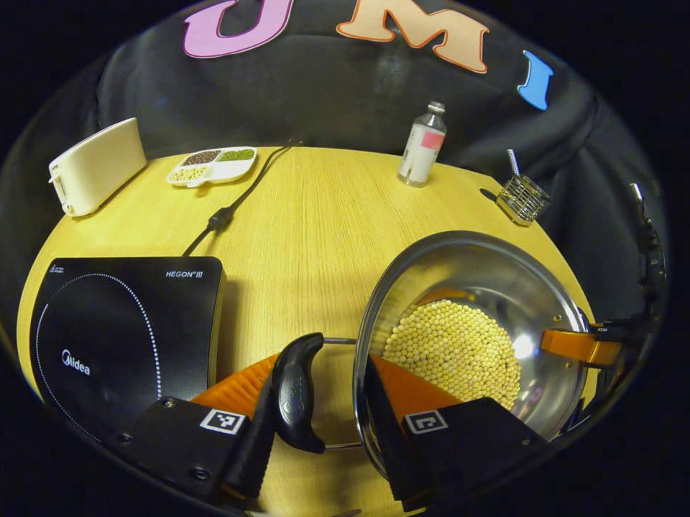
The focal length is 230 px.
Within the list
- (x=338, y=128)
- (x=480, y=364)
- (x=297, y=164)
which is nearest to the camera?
(x=480, y=364)

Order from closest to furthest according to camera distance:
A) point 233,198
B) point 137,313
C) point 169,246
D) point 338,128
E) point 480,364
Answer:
point 137,313 → point 480,364 → point 169,246 → point 233,198 → point 338,128

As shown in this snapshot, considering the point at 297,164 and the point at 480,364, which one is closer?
the point at 480,364

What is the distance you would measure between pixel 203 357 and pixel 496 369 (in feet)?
0.837

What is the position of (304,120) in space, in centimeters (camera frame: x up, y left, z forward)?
(35.3, 8.4, 42.6)

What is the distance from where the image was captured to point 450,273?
7.77 inches

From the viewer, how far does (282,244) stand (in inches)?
9.87

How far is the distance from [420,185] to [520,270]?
0.884ft

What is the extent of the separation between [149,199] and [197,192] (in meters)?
0.097

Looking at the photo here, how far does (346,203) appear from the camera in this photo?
1.061 ft

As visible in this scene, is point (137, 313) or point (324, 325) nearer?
point (137, 313)

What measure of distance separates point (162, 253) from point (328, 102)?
0.455 metres

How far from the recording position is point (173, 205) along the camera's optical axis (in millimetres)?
269

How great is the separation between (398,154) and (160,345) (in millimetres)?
596

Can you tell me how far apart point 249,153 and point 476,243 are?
422 millimetres

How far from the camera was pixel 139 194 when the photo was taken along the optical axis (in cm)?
27.9

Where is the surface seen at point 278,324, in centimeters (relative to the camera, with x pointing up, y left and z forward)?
(-6.5, 5.7, 18.5)

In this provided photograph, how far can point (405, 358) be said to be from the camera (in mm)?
164

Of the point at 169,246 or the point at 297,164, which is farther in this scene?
the point at 297,164

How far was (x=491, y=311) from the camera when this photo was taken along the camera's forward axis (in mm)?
210

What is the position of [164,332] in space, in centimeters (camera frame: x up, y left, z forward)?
(-5.7, 12.0, 11.1)

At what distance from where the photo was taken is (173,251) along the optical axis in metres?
0.215

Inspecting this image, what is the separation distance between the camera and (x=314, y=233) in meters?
0.271
